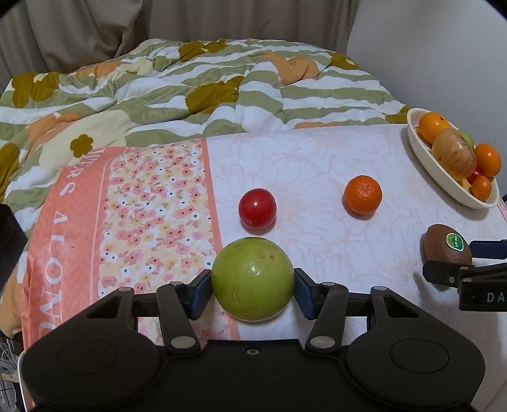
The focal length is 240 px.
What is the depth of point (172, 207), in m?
0.201
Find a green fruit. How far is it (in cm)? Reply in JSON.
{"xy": [252, 273], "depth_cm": 12.3}
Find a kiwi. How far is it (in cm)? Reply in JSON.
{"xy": [444, 243], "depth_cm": 16.0}
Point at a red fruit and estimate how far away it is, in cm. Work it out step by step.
Pixel: (257, 205)
Opposite edges: (257, 188), (257, 229)
Span in the image = 229 − 188 = 41 px
Actual span ≈ 3.2 cm
Distance = focal length × actual span / span in the image = 240 × 3.2 / 41 = 18.7 cm
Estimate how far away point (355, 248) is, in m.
0.191
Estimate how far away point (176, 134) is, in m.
0.519
